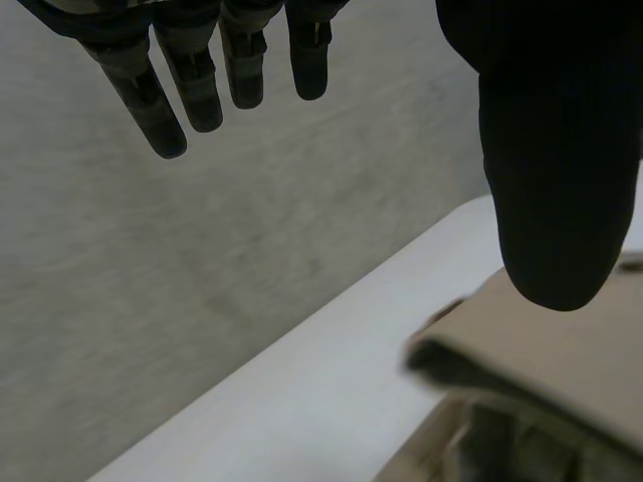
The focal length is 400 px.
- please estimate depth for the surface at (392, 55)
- 0.862 m.
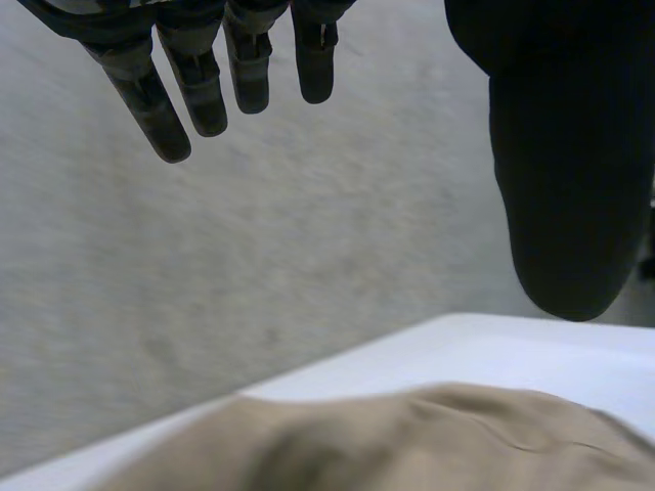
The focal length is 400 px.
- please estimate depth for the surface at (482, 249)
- 1.001 m.
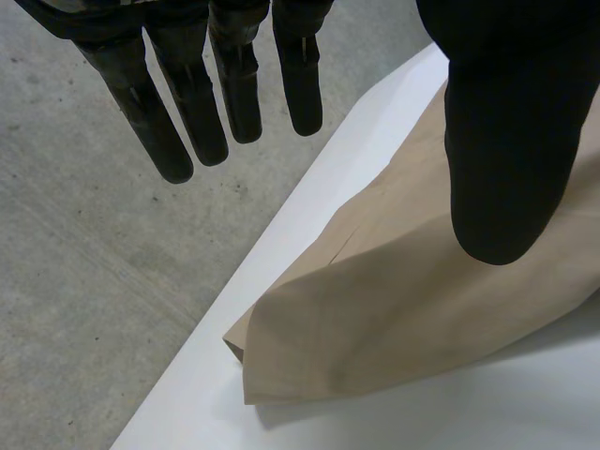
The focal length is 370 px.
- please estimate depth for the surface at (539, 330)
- 0.141 m.
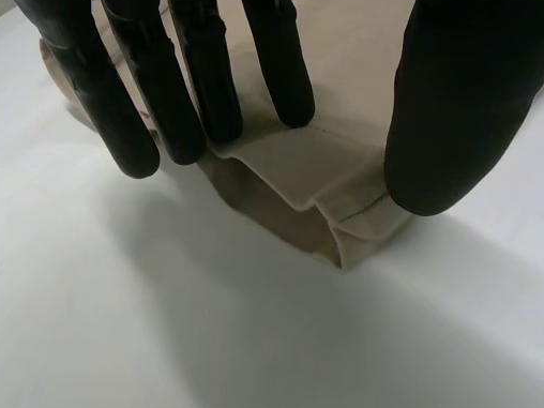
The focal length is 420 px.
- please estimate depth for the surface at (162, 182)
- 0.190 m.
